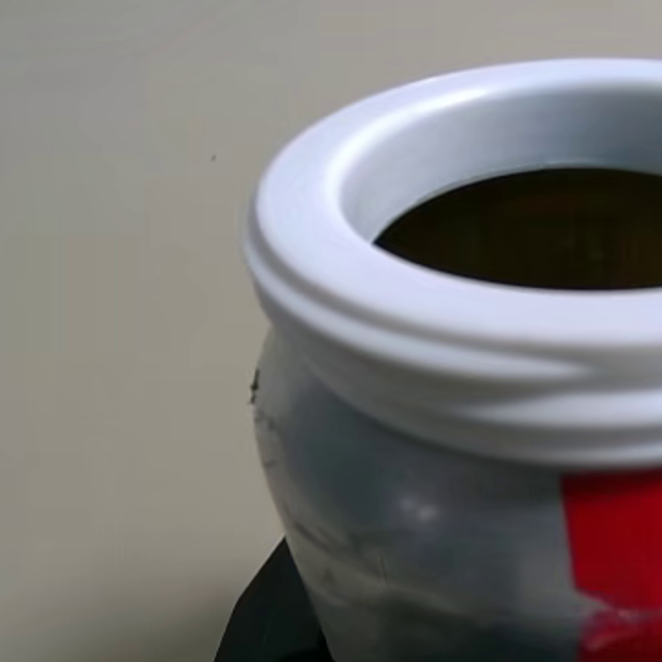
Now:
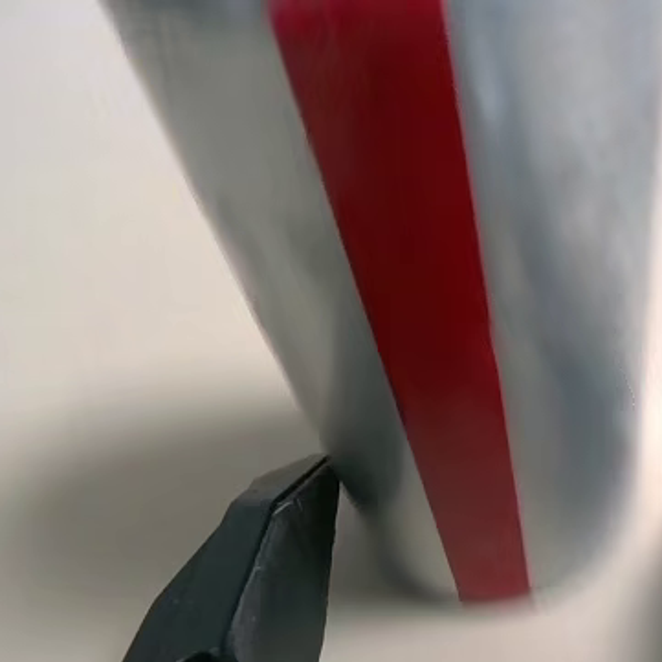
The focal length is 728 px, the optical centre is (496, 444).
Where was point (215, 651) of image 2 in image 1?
on the gripper
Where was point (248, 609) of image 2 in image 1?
on the gripper
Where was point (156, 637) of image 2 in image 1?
on the gripper
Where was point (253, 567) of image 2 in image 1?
on the gripper
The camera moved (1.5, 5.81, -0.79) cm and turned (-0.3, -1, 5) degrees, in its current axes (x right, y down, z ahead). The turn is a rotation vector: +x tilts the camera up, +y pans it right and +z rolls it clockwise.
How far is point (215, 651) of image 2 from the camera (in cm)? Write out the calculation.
Match in image 1: it moves with the camera, so can't triangulate
Estimated depth ~ 7.8 cm
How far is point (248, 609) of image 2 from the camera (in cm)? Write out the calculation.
Match in image 1: it moves with the camera, so can't triangulate
Estimated depth ~ 8.5 cm
